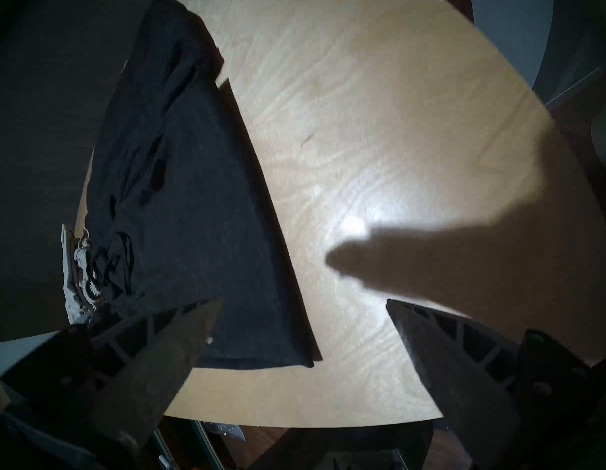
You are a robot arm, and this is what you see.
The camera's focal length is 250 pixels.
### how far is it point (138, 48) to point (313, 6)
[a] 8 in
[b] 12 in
b

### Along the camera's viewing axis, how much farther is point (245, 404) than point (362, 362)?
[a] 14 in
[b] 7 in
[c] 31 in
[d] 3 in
d

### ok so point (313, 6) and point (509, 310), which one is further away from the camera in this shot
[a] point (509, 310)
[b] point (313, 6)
b

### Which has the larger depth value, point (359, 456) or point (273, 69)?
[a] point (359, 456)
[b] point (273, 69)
a

